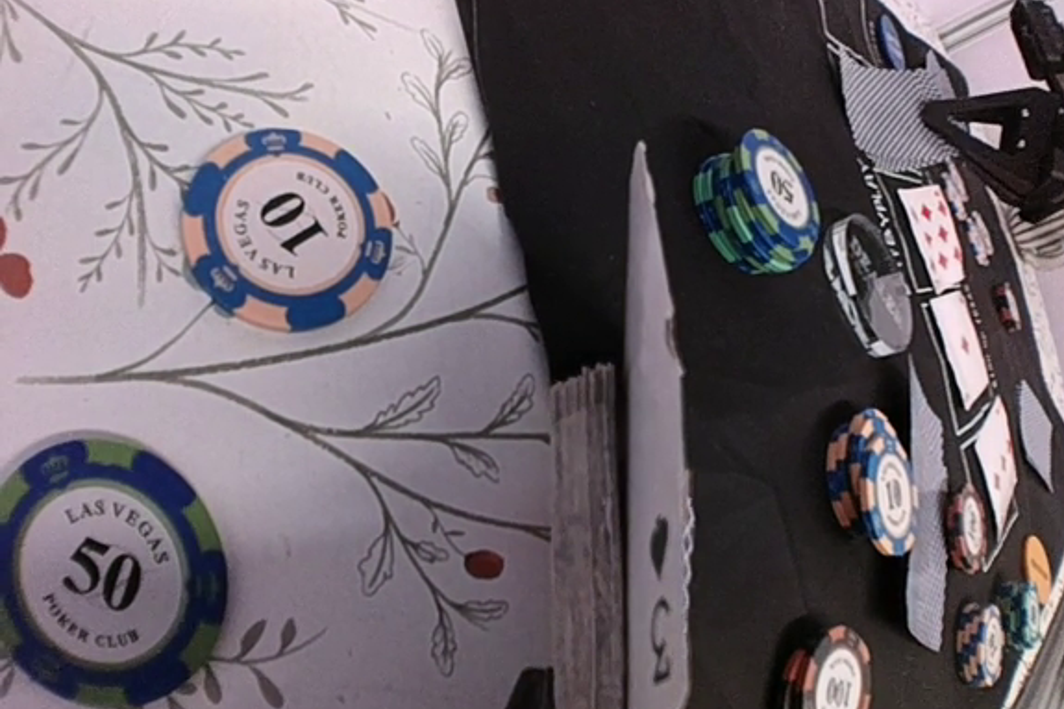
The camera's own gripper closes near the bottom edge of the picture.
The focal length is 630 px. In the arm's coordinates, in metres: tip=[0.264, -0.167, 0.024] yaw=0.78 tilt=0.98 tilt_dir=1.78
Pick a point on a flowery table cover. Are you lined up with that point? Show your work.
Flowery table cover: pixel (363, 456)
Where the gripper would land if it went straight down: (519, 677)
Gap right in the image: about -0.033 m
Gap up in the image: about 0.038 m
Image right, in the arm's axes = (cos(yaw), sin(yaw)) = (cos(0.78), sin(0.78)) = (0.711, 0.703)
Image up, in the arm's axes = (-sin(yaw), cos(yaw)) = (-0.703, 0.711)
Move = gap right * image right + gap up * image up = -0.033 * (0.711, 0.703) + 0.038 * (-0.703, 0.711) = (-0.050, 0.004) m
Target = tip + move = (0.264, -0.167) + (-0.050, 0.004) = (0.214, -0.163) m
Distance to move = sqrt((-0.050)^2 + 0.004^2) = 0.050 m
Lined up (within 0.02 m)? 0.050 >= 0.02, so no
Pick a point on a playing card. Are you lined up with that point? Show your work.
Playing card: pixel (952, 315)
Where the gripper would land if it went straight down: (519, 677)
Gap right in the image: about 0.274 m
Gap up in the image: about 0.151 m
Image right, in the arm's axes = (cos(yaw), sin(yaw)) = (cos(0.78), sin(0.78)) = (0.711, 0.703)
Image up, in the arm's axes = (-sin(yaw), cos(yaw)) = (-0.703, 0.711)
Move = gap right * image right + gap up * image up = 0.274 * (0.711, 0.703) + 0.151 * (-0.703, 0.711) = (0.089, 0.300) m
Target = tip + move = (0.264, -0.167) + (0.089, 0.300) = (0.353, 0.133) m
Distance to move = sqrt(0.089^2 + 0.300^2) = 0.313 m
Lined up (within 0.02 m)? 0.313 >= 0.02, so no
